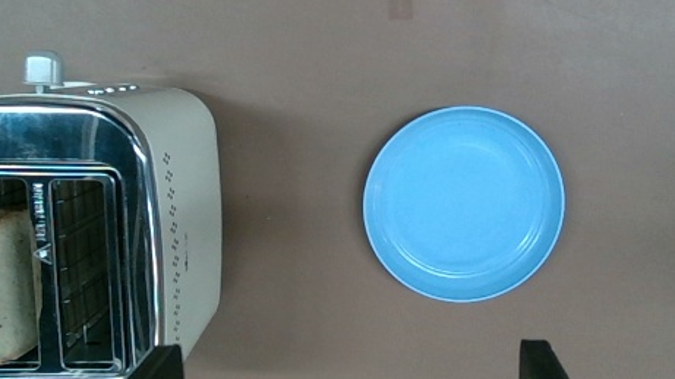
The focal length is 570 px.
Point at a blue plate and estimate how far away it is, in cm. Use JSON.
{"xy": [463, 193], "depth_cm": 57.3}
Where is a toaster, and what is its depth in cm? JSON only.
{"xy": [109, 163], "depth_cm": 38.0}
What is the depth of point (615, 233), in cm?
59.1
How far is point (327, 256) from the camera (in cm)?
58.6
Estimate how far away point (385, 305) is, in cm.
59.5
